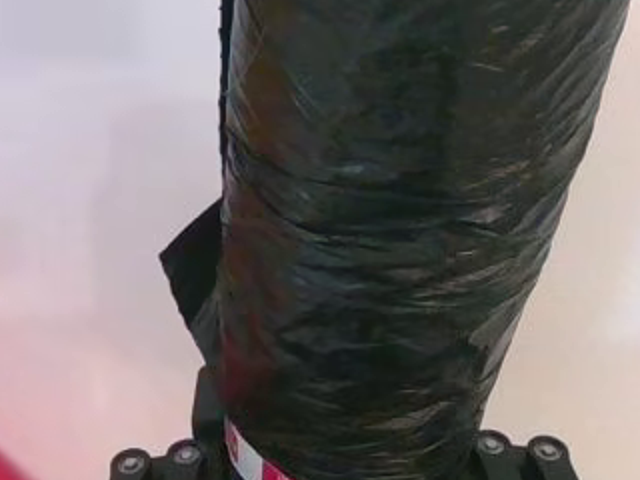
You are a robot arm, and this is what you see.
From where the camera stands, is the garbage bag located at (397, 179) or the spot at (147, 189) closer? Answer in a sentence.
Measured from the camera, the closer of the garbage bag located at (397, 179) and the spot at (147, 189) is the garbage bag located at (397, 179).
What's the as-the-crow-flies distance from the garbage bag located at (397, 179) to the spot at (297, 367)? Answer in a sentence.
The actual distance between the garbage bag located at (397, 179) and the spot at (297, 367) is close to 36 mm.
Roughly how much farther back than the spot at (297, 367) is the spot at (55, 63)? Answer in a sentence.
Along the optical axis, the spot at (55, 63) is offset behind the spot at (297, 367) by 141 mm.
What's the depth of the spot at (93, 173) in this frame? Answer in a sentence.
Measured from the camera, the spot at (93, 173) is 268 mm away.
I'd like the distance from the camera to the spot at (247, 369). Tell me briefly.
The scene depth at the spot at (247, 369) is 121 mm.
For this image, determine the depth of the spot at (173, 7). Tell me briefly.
The depth of the spot at (173, 7) is 227 mm.
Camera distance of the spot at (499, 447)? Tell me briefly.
The depth of the spot at (499, 447) is 148 mm.
